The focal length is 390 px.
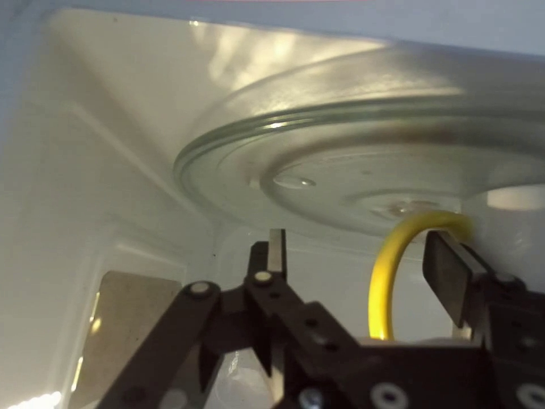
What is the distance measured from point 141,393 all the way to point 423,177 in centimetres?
13.1

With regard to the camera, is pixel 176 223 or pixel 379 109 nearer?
pixel 379 109

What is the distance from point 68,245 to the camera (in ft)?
0.434

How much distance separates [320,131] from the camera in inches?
5.50

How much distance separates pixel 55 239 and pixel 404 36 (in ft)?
0.389

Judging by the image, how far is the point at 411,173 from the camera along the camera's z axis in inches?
6.28

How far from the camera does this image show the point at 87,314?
150 millimetres

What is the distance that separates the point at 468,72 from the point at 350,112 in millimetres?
32

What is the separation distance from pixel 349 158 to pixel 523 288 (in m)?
0.075

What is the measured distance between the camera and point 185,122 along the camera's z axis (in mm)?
161

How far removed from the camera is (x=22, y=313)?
0.376ft

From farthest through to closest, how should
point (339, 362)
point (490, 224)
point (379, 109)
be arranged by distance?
point (490, 224) > point (379, 109) > point (339, 362)

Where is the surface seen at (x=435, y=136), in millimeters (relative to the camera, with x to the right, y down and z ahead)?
(54, -22, 127)

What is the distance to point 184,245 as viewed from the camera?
0.837 feet

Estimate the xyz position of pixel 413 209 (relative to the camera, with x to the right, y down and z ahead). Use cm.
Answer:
(7.6, 0.3, 20.9)

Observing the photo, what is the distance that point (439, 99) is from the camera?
0.105 metres

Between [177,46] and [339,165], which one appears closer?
[177,46]

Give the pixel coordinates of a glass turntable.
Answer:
(319, 153)
